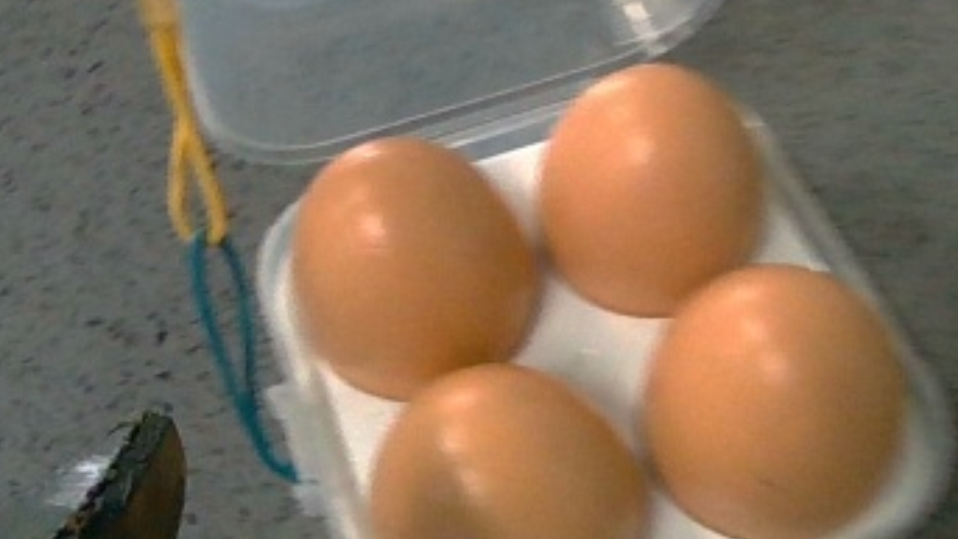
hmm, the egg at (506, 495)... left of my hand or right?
left
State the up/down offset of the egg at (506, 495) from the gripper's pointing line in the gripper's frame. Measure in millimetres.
43mm down
